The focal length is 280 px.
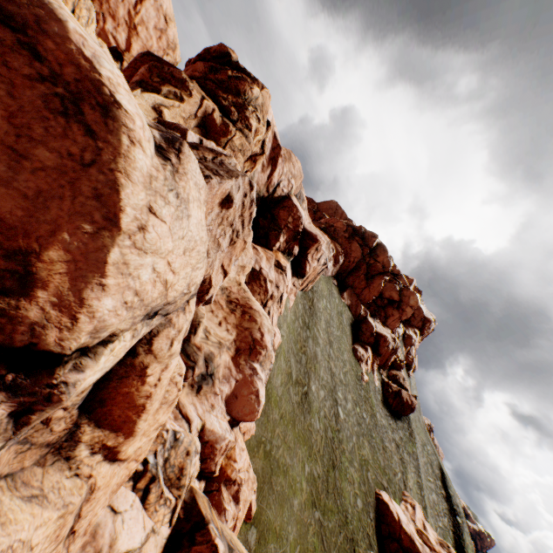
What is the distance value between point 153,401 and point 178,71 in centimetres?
1304

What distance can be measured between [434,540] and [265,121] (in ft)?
153

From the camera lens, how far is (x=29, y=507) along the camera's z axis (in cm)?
391

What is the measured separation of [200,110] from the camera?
43.1 ft

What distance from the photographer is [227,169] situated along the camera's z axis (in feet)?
32.5

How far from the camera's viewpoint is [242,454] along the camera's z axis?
15.5 m

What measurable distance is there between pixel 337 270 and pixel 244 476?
33.6 m

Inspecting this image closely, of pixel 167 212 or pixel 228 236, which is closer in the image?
pixel 167 212

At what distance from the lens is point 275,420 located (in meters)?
21.3

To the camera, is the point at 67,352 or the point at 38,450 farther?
the point at 38,450

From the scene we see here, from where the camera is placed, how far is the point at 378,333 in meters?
50.1

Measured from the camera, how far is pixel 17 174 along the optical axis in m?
2.66

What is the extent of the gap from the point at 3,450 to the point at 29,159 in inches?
132

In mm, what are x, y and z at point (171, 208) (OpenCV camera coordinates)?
(-1380, -890, 3671)

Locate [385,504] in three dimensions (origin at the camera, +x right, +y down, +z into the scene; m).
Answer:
(12.37, 25.72, 31.48)

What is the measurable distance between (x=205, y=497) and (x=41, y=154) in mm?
13352

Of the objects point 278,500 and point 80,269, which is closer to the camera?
point 80,269

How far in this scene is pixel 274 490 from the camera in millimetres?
19160

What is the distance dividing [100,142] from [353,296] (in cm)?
4991

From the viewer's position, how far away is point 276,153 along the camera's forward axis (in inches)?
901

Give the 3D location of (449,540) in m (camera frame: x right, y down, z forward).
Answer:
(32.00, 48.70, 51.52)

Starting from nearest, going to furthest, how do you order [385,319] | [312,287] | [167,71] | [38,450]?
1. [38,450]
2. [167,71]
3. [312,287]
4. [385,319]

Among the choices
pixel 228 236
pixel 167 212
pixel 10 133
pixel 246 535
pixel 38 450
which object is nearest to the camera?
pixel 10 133
